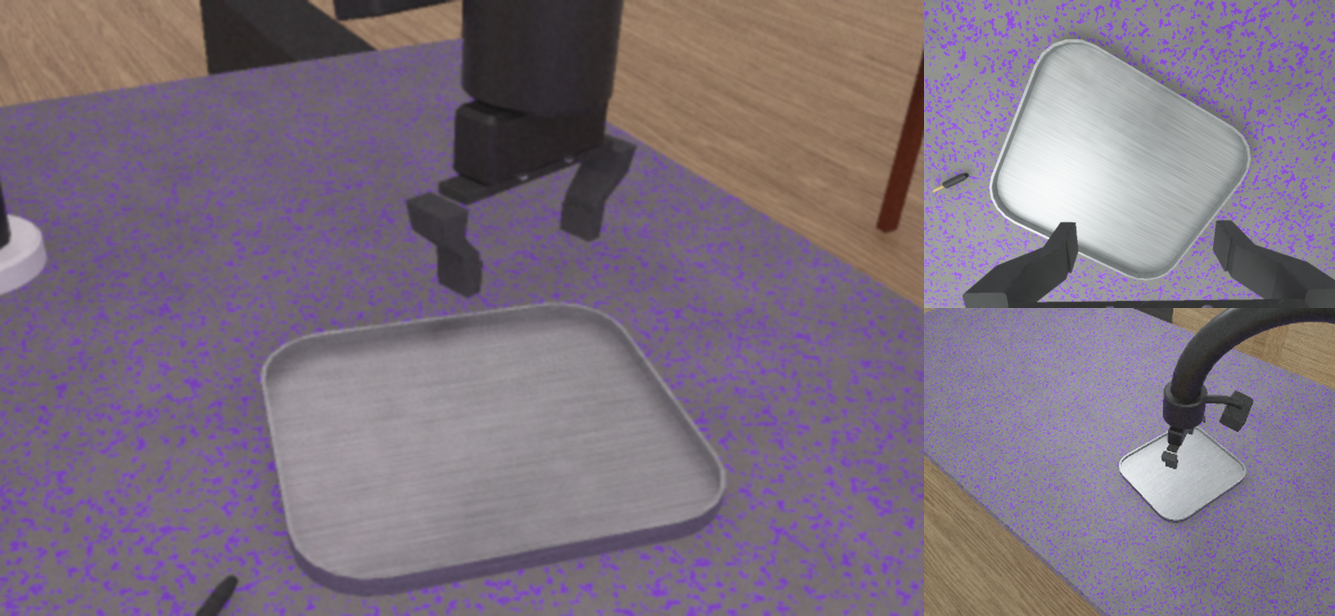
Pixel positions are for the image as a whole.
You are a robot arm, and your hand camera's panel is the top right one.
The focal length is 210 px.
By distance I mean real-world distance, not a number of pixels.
The spot at <979, 38> and the spot at <1169, 150> sit about 206 mm from each other.
The tray at <1115, 161> and the plug at <952, 181> sit about 177 mm from each other.
The spot at <1209, 190> and the spot at <1126, 75> sit about 145 mm from each other.
The spot at <1135, 232> and the spot at <1085, 200> sit about 68 mm from each other.
